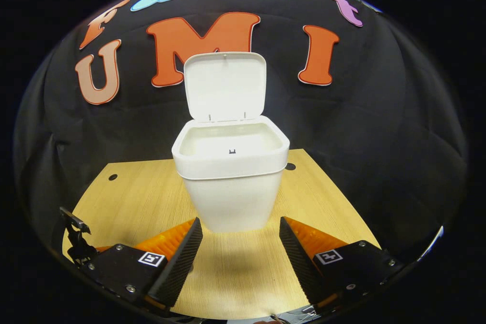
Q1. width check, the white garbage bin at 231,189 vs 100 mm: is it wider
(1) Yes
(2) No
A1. (1)

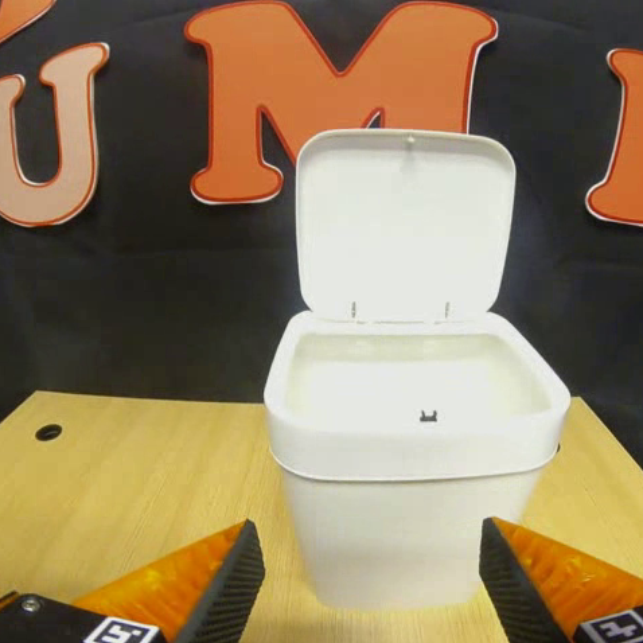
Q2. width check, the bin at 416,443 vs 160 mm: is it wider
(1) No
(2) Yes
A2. (2)

